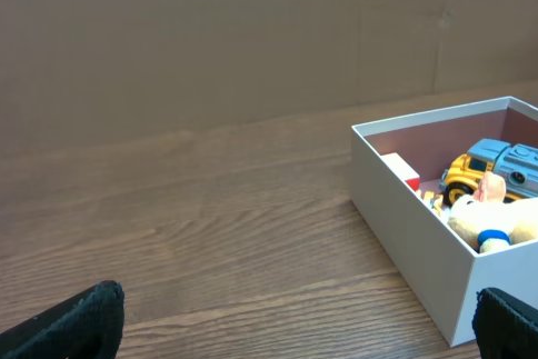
the plush animal at column 496, row 225 forward distance from tips along the approach axis = 17.5 cm
depth to the blue-and-yellow toy truck = 31.9 cm
the plush animal at column 496, row 225 left/right of gripper = right
left or right from the gripper to the blue-and-yellow toy truck = right
